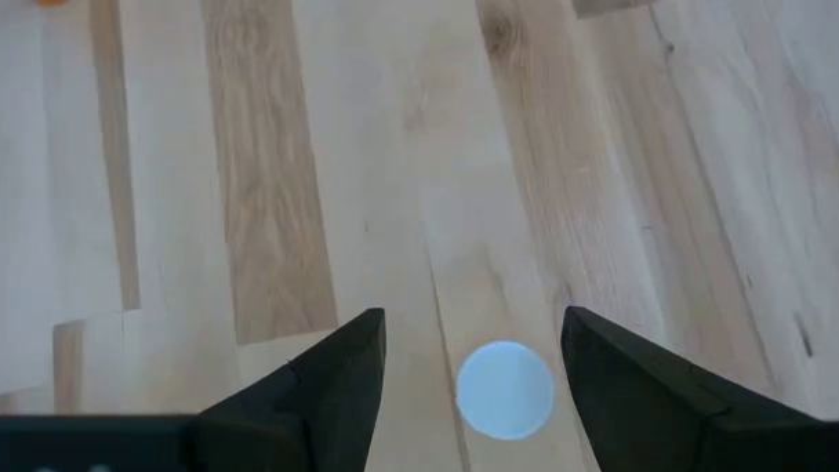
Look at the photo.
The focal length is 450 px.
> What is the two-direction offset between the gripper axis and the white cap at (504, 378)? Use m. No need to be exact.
right 0.01 metres and down 0.02 metres
